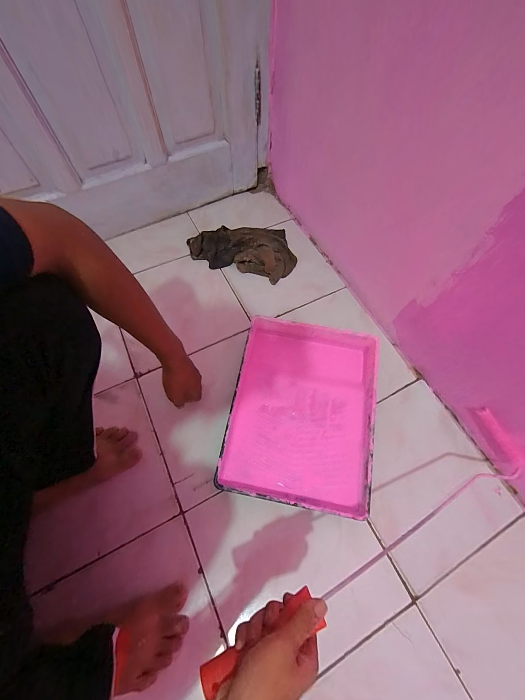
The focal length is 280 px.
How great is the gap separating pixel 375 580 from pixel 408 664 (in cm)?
11.7

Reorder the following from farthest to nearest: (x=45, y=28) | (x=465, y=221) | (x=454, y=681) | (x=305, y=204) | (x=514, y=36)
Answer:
(x=305, y=204)
(x=465, y=221)
(x=514, y=36)
(x=45, y=28)
(x=454, y=681)

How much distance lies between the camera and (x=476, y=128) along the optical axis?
71.9cm

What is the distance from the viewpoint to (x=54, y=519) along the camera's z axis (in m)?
0.498

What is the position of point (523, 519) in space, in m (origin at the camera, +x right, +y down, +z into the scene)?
(0.492, 0.320, 0.520)

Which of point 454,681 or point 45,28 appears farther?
point 45,28

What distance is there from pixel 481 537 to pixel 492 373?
30.1 centimetres

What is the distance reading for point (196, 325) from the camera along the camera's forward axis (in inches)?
27.52

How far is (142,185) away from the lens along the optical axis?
0.750m

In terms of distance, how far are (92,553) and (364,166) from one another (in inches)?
46.79

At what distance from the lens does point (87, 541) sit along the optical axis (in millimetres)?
492

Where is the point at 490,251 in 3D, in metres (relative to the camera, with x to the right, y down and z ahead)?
(0.343, -0.149, 0.414)

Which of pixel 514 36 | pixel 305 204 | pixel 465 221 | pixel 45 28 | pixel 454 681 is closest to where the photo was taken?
pixel 454 681

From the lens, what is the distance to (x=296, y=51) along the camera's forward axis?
653mm

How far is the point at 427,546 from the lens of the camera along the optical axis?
484 mm

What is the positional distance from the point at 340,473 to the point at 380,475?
8.8cm

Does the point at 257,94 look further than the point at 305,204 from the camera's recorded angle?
No

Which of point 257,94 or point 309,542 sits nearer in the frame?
point 309,542

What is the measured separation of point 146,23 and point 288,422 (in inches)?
27.17

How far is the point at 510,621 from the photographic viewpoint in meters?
0.455

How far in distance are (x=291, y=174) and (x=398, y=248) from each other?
1.482 feet

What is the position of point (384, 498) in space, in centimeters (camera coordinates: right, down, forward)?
(23.2, 28.2, 52.5)

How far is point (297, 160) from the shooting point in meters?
0.879
